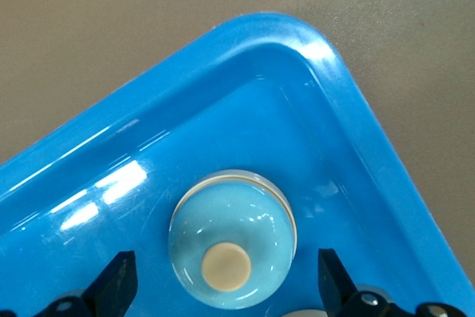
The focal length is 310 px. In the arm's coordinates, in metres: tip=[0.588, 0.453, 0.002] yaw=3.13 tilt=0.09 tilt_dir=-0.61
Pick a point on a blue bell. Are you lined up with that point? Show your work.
Blue bell: at (232, 238)
Going straight down, the gripper lands at: (227, 255)
Error right in the image ≈ 0.007 m
Error up in the image ≈ 0.023 m
Image right, in the arm's axes = (cos(yaw), sin(yaw)) = (cos(3.13), sin(3.13)) = (-1.000, 0.012)
Image up, in the arm's axes = (-sin(yaw), cos(yaw)) = (-0.012, -1.000)
Move = error right · image right + error up · image up = 0.007 · (-1.000, 0.012) + 0.023 · (-0.012, -1.000) = (-0.007, -0.023) m
Target = tip + move = (0.588, 0.453) + (-0.007, -0.023) = (0.581, 0.430) m
Length of the move = √((-0.007)² + (-0.023)²) = 0.024 m
Lined up (within 0.02 m)? 0.024 ≥ 0.02, so no
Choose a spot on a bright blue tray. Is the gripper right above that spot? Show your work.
Bright blue tray: at (353, 113)
Going straight down, the gripper lands at: (227, 255)
Error right in the image ≈ 0.057 m
Error up in the image ≈ 0.074 m
Image right, in the arm's axes = (cos(yaw), sin(yaw)) = (cos(3.13), sin(3.13)) = (-1.000, 0.012)
Image up, in the arm's axes = (-sin(yaw), cos(yaw)) = (-0.012, -1.000)
Move = error right · image right + error up · image up = 0.057 · (-1.000, 0.012) + 0.074 · (-0.012, -1.000) = (-0.058, -0.073) m
Target = tip + move = (0.588, 0.453) + (-0.058, -0.073) = (0.530, 0.380) m
Length of the move = √((-0.058)² + (-0.073)²) = 0.093 m
Lined up (within 0.02 m)? 0.093 ≥ 0.02, so no
